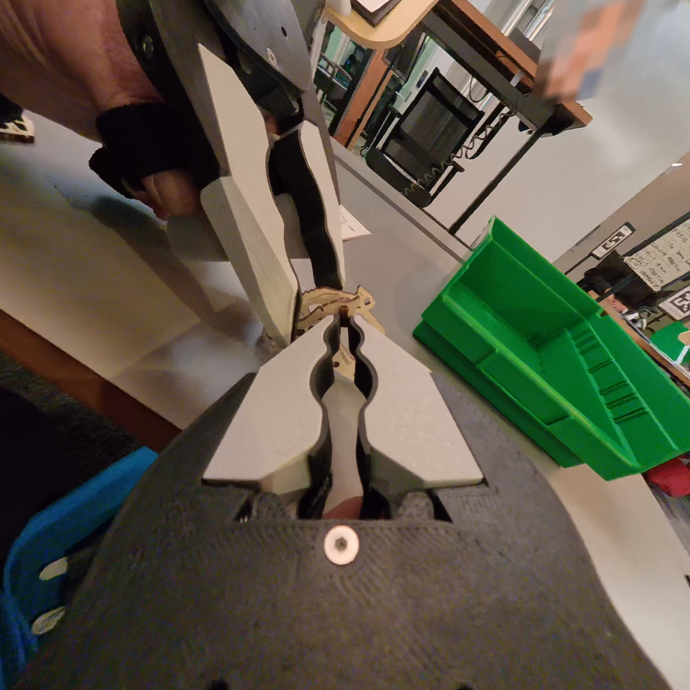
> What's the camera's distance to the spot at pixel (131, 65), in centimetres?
around 10.3 centimetres
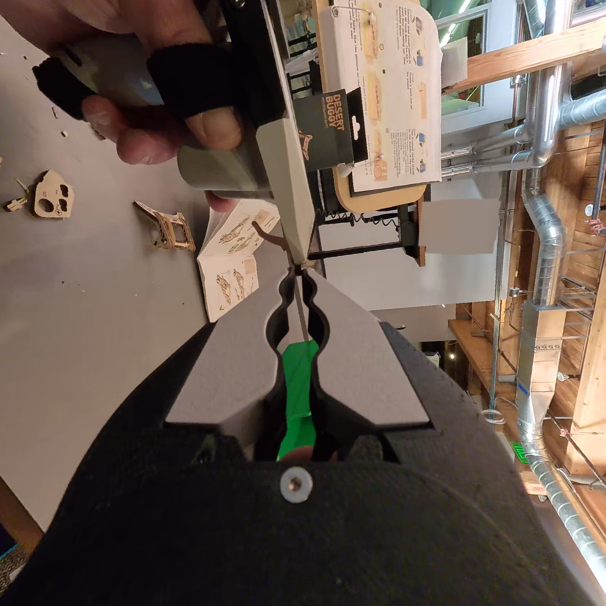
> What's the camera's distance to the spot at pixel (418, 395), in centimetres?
around 7.1 centimetres
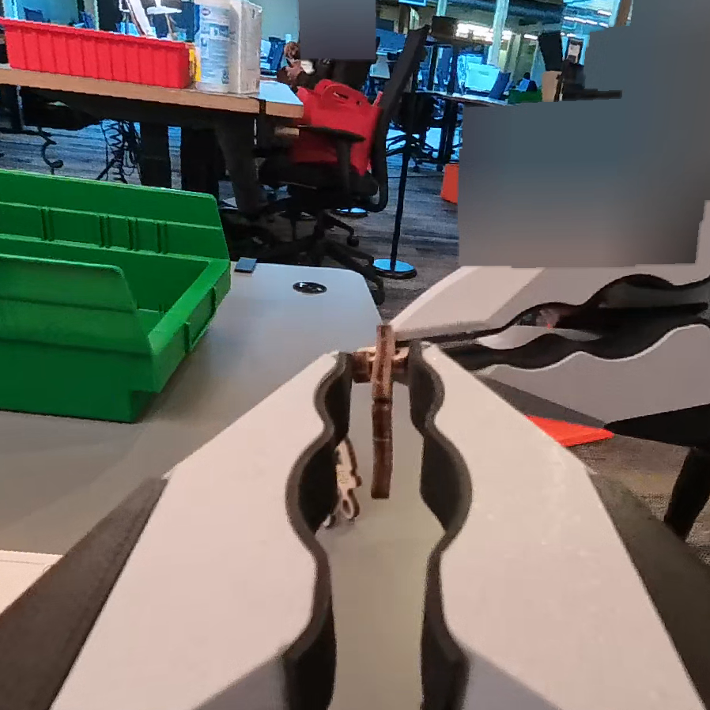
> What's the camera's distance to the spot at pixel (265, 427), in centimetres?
around 10.5 centimetres
